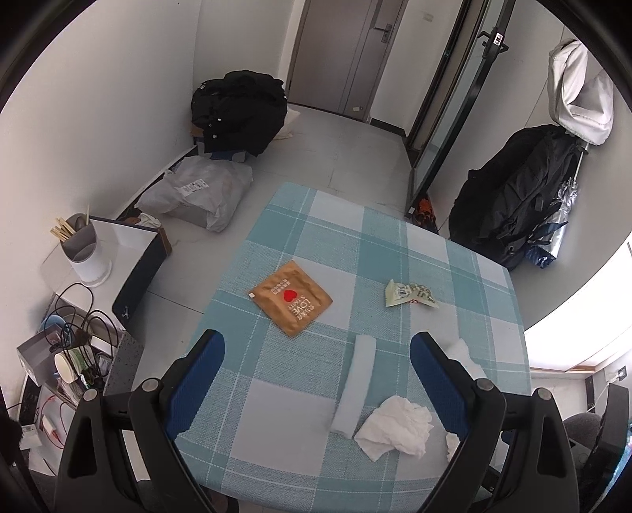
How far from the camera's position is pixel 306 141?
1450 millimetres

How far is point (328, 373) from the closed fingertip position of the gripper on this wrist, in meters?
0.10

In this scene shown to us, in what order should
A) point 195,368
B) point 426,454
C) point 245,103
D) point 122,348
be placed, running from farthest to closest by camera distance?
point 245,103, point 122,348, point 426,454, point 195,368

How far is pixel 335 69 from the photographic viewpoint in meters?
1.69

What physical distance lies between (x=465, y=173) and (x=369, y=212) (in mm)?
785

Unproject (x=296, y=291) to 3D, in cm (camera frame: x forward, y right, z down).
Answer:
(24.6, -1.9, 2.2)

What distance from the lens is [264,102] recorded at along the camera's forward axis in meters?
0.85

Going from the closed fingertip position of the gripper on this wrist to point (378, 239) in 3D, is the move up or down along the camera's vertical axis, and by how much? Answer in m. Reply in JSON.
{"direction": "up", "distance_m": 0.075}

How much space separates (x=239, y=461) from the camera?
0.467ft

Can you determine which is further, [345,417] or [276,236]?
[276,236]

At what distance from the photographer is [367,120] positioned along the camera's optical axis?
2.03 metres

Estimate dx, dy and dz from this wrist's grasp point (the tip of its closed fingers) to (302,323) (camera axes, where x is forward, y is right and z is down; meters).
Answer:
(0.098, -0.012, 0.017)

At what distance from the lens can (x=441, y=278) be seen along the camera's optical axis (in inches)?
12.26

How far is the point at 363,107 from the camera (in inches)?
76.86

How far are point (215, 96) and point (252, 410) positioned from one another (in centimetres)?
108.8

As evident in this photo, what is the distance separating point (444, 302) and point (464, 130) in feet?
3.31

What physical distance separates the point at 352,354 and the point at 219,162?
0.96m

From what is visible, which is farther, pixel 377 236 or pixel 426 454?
pixel 377 236

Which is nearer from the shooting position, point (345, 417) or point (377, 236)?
point (345, 417)

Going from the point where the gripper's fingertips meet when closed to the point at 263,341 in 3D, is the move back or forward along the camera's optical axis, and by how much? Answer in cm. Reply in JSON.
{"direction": "forward", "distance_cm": 8.1}

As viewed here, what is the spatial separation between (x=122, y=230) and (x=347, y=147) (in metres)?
1.46

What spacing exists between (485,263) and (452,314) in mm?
163

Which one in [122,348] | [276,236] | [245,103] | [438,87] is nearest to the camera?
[276,236]

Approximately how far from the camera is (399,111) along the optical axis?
188.6cm

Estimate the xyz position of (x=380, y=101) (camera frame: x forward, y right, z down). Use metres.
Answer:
(1.864, 0.625, -1.602)

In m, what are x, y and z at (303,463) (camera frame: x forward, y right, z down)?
(0.153, -0.009, 0.160)

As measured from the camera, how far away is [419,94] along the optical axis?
1662 mm
